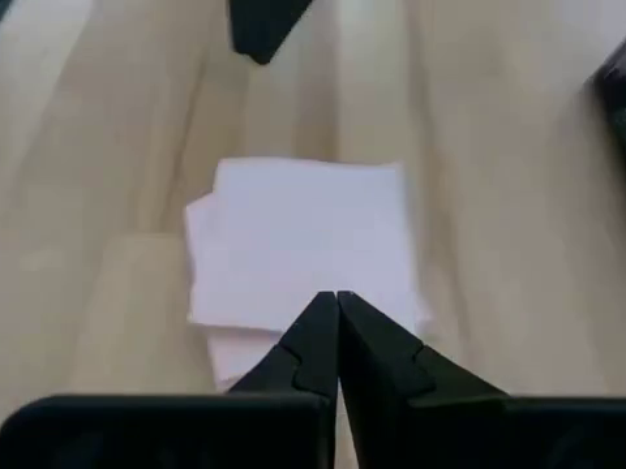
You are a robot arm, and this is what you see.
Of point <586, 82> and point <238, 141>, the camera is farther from point <586, 82>.
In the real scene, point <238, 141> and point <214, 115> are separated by 0.021 metres, point to point.
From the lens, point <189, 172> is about 0.190 metres away.
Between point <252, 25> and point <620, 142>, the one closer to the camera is point <252, 25>.
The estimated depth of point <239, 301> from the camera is 0.154 metres.
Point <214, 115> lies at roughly 0.209 metres from the camera.
